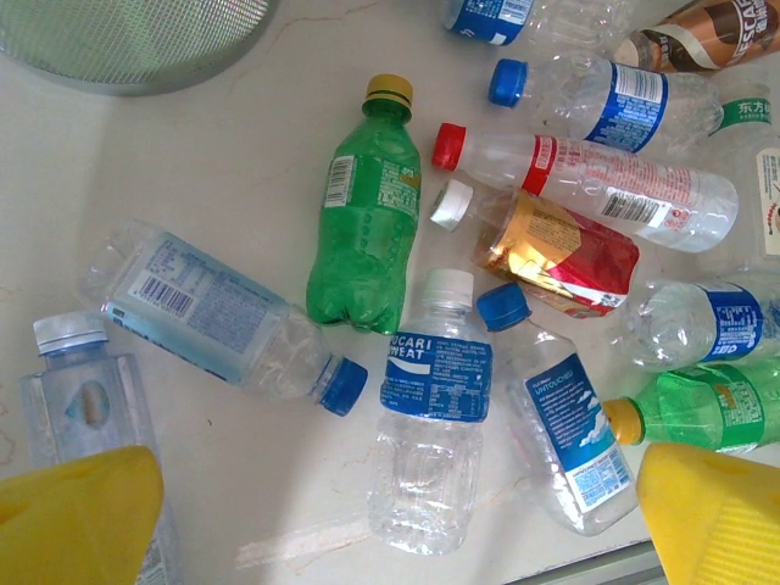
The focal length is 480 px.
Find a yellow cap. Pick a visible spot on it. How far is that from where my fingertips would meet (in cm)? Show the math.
Where the fingertips would meet: at (398, 470), depth ≈ 9.4 cm
Yellow cap: at (624, 417), depth ≈ 31.5 cm
Forward = object depth - fingertip depth = 31.5 - 9.4 = 22.1 cm
Right of the fingertips ≈ 15.3 cm
Down from the fingertips ≈ 4.8 cm
Distance = √(forward² + right² + down²) = √(22.1² + 15.3² + 4.8²) = 27.3 cm
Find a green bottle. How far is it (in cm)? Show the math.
Location: (372, 191)
Edges: (325, 194), (418, 210)
Apparent size = √((418 - 325)² + (210 - 194)²) = 94 px
True size ≈ 5.6 cm
Depth = focal length · true size / apparent size = 480 · 5.6 / 94 = 28.6 cm
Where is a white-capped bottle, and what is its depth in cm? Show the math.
Location: (440, 358)
Edges: (412, 551), (453, 270)
Apparent size = √((453 - 412)² + (551 - 270)²) = 284 px
True size ≈ 16.0 cm
Depth = focal length · true size / apparent size = 480 · 16.0 / 284 = 27.0 cm
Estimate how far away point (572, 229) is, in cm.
29.6
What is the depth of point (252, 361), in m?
0.256
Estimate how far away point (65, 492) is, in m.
0.073
